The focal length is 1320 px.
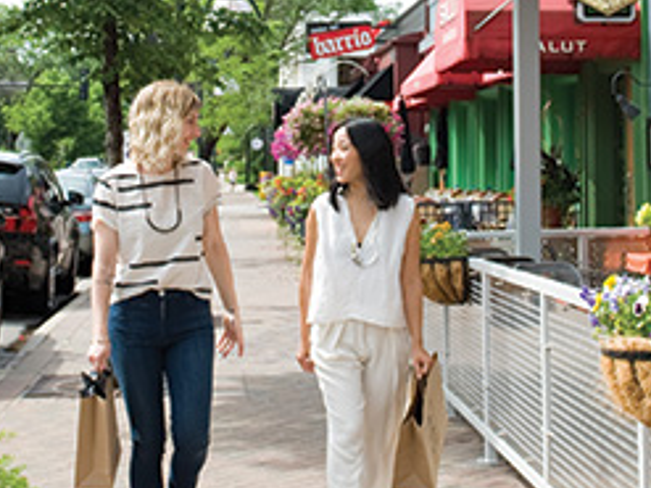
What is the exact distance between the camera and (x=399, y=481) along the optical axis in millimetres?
5164

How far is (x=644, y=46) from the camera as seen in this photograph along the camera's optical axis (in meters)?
18.0

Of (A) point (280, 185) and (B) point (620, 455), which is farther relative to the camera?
(A) point (280, 185)

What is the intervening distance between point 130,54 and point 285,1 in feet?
142

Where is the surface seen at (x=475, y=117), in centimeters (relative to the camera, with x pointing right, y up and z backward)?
(336, 283, -2941)

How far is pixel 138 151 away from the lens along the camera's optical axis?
507 cm

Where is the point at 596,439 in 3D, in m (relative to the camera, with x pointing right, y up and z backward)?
(1.01, -0.73, -5.00)

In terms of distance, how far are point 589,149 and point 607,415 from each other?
52.6ft

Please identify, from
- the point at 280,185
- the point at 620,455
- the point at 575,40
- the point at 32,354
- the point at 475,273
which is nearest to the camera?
the point at 620,455

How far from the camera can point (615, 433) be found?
478cm

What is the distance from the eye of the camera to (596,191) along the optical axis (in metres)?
20.3

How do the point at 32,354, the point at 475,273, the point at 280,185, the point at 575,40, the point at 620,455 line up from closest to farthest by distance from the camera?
1. the point at 620,455
2. the point at 475,273
3. the point at 32,354
4. the point at 575,40
5. the point at 280,185

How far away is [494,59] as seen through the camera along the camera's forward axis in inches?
603

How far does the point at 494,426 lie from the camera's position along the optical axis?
6952 mm

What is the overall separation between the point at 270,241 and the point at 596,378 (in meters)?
23.3

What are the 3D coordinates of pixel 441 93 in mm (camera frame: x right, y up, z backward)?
(2191, 2839, -24821)

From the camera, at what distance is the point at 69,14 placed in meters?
11.6

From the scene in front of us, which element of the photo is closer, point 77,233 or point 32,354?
point 32,354

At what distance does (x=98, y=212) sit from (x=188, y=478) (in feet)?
3.51

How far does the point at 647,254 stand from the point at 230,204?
1670 inches

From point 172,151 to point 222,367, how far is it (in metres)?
5.92

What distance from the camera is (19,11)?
11.8 m

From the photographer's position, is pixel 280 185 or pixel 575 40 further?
pixel 280 185
